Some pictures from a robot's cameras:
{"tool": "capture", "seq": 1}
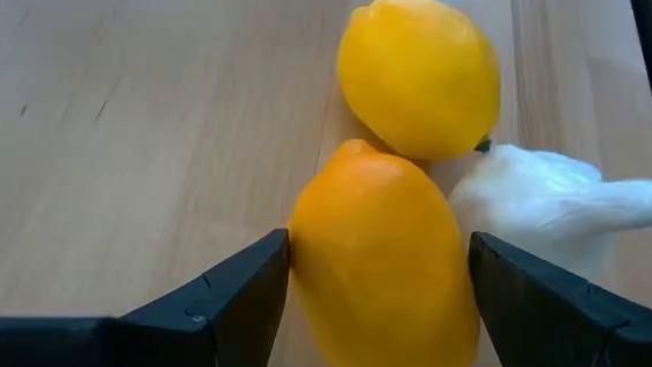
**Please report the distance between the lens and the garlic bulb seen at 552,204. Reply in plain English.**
Somewhere near 11.2 cm.

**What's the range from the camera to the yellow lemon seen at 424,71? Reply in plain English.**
Approximately 12.2 cm.

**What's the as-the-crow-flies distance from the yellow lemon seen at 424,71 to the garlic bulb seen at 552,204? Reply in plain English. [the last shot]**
My estimate is 5.8 cm.

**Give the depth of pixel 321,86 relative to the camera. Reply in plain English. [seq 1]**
Maybe 16.1 cm.

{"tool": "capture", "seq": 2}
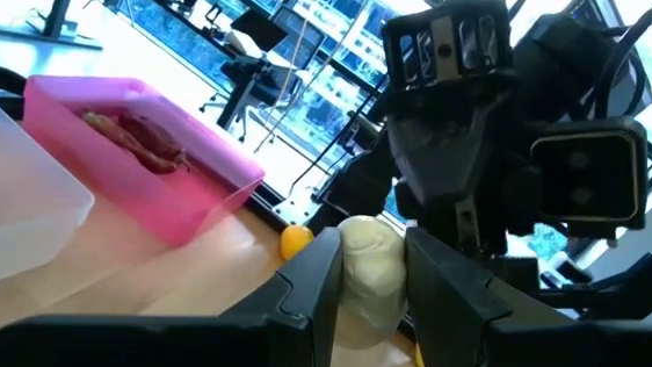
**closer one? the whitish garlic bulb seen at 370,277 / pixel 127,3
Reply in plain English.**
The whitish garlic bulb seen at 370,277 sits closer.

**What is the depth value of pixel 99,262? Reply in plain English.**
35.8 cm or so.

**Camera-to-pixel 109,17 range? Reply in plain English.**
350.0 cm.

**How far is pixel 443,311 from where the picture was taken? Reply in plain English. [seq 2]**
Pixel 443,311 sits about 7.7 cm away.

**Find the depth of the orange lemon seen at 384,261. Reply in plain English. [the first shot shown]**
It's roughly 9.5 cm from the lens.

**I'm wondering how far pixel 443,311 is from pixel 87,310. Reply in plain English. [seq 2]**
About 33.6 cm apart.

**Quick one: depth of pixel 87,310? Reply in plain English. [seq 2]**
The camera is 31.5 cm from pixel 87,310.

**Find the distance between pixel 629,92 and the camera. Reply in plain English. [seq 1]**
It's roughly 20.7 cm from the lens.

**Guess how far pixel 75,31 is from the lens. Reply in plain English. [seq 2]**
The camera is 290.8 cm from pixel 75,31.

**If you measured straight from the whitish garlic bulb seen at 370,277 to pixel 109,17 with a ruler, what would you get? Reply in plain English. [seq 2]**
I'd say 424.7 cm.

